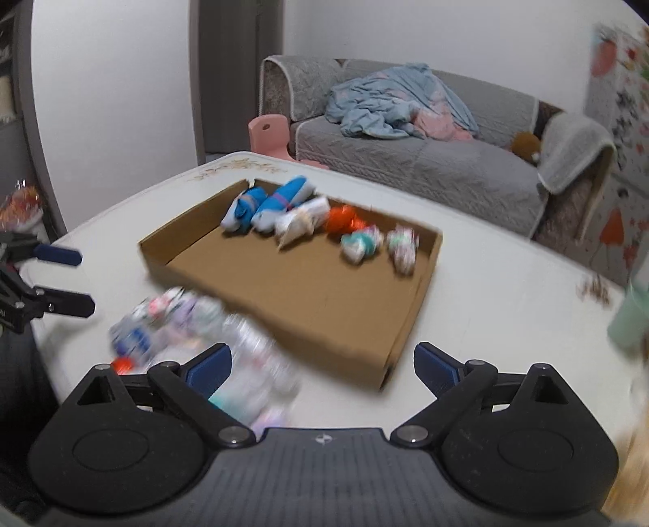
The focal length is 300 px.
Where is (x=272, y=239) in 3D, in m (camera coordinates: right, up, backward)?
(-0.065, 0.054, -0.370)

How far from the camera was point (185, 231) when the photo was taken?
343mm

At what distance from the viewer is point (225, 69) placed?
1506mm

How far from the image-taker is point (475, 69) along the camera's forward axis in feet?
3.57

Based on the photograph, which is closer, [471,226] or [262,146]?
[471,226]

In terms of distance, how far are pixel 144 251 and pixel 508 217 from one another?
3.473 feet

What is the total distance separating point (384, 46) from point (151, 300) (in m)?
1.68

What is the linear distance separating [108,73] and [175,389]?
132.7 centimetres

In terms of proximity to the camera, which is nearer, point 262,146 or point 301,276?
point 301,276

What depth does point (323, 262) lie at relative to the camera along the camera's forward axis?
0.34 metres

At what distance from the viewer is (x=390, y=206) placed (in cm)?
46.5

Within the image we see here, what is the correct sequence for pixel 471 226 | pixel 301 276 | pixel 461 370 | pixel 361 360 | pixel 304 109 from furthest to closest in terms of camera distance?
1. pixel 304 109
2. pixel 471 226
3. pixel 301 276
4. pixel 361 360
5. pixel 461 370

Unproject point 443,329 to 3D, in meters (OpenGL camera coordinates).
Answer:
(0.118, -0.046, -0.284)

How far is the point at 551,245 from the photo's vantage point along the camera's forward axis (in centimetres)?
89.7

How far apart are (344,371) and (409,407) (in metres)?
0.06

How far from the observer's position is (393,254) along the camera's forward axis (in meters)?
0.35

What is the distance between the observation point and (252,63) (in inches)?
57.34

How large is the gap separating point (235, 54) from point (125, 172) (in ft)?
3.53

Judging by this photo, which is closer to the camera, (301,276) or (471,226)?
(301,276)

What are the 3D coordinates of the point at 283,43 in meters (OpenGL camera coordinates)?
(-0.253, 1.465, -1.414)

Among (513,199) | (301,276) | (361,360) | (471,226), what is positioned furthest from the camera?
(513,199)

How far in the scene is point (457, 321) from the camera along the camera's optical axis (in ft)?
0.96

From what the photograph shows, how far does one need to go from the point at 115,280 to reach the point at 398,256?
1.101 ft
